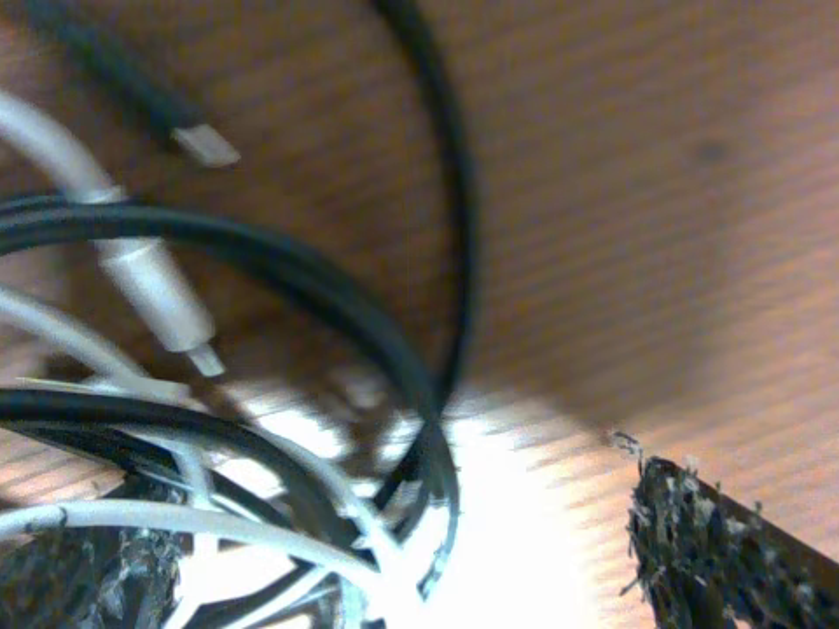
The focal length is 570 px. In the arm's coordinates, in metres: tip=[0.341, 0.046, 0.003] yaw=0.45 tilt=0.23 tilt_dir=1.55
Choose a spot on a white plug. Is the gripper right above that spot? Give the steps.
White plug: pixel (158, 306)
Where the gripper would land: (388, 478)
Offset right in the image ≈ -0.039 m
Offset up in the image ≈ 0.034 m
Image right, in the arm's axes = (cos(yaw), sin(yaw)) = (cos(0.45), sin(0.45)) = (0.900, 0.435)
Image up, in the arm's axes = (-sin(yaw), cos(yaw)) = (-0.435, 0.900)
Move = offset right · image right + offset up · image up = -0.039 · (0.900, 0.435) + 0.034 · (-0.435, 0.900) = (-0.050, 0.014) m
New position = tip + move = (0.341, 0.046) + (-0.050, 0.014) = (0.291, 0.060) m
Length of the move = √((-0.050)² + 0.014²) = 0.052 m
Lined up (within 0.02 m)? 0.052 ≥ 0.02, so no
